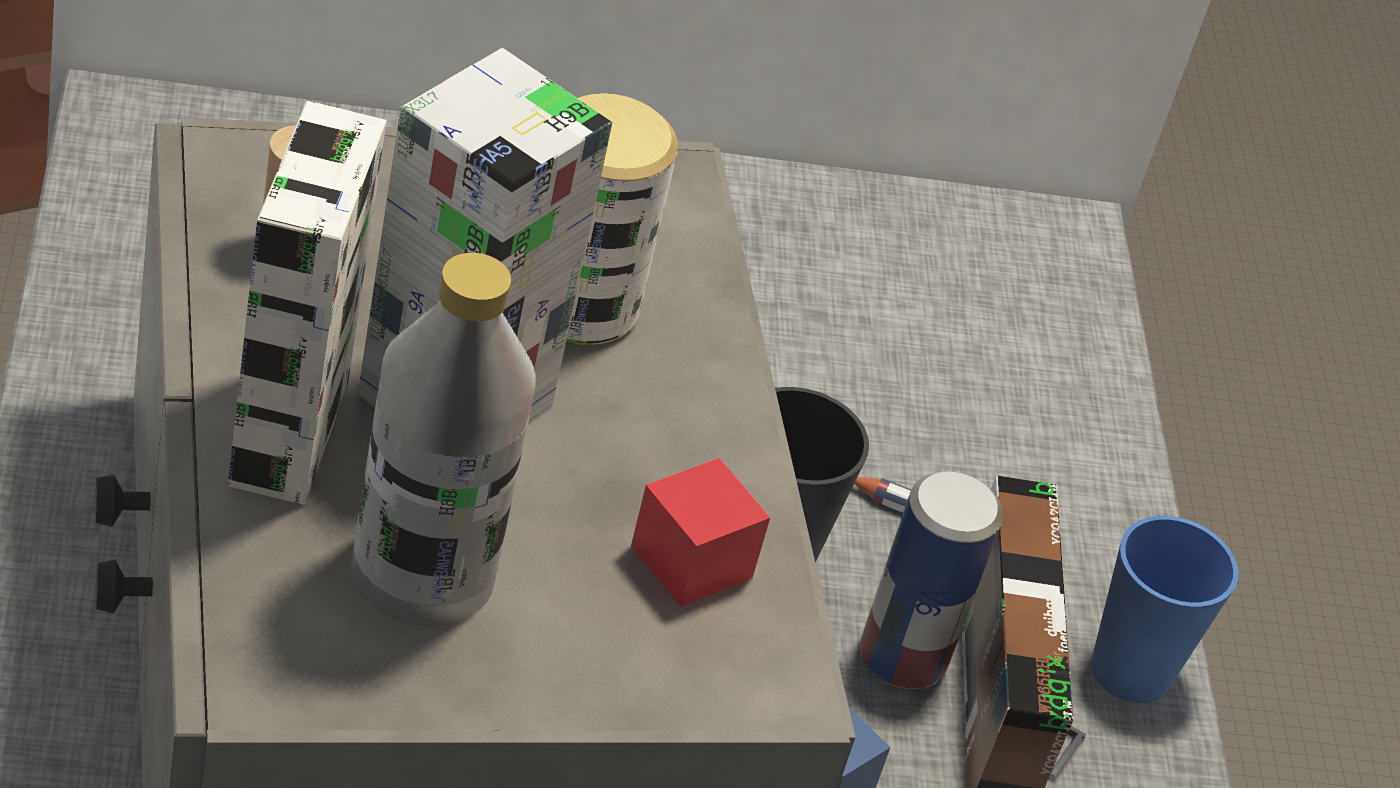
(1) Is the hex key seen at (1067, 752) less than 3 m from the camera?
Solution: Yes.
(2) is the box seen at (493, 197) nearer to camera compared to point (1136, 562)
Solution: Yes.
(3) I need to know which of the block seen at (699, 531) and point (802, 493) is farther from the camera.
Solution: Point (802, 493) is the more distant one.
(4) Relative to the camera, is point (702, 638) nearer than point (977, 591)?
Solution: Yes.
(5) So which is further, point (147, 306) or point (535, 631)?
Solution: Point (147, 306) is more distant.
(6) Roughly how far is the block seen at (699, 531) from the box seen at (493, 197) in the actual scene?
Solution: That's roughly 0.2 m.
(7) Depth estimate for point (366, 395), please.
Solution: Its depth is about 1.5 m.
